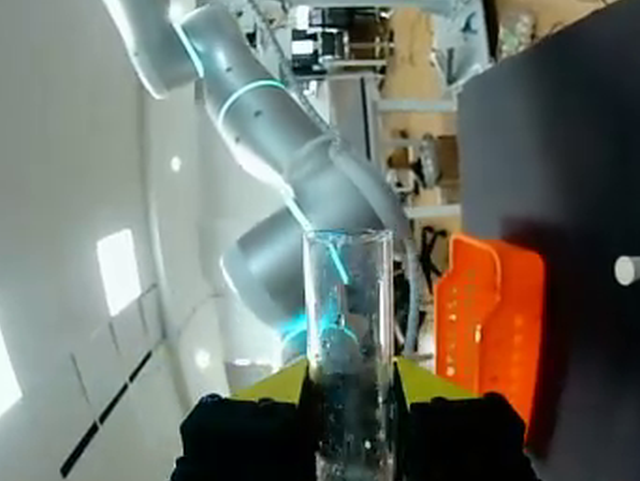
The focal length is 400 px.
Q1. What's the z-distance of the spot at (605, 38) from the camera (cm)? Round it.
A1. 24 cm

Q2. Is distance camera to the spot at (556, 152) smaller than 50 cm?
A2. yes

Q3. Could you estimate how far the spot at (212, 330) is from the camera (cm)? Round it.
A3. 528 cm

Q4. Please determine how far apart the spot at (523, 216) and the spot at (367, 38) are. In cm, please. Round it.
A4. 457 cm

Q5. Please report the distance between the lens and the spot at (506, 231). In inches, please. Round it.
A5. 19 in

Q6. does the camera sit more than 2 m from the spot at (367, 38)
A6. yes

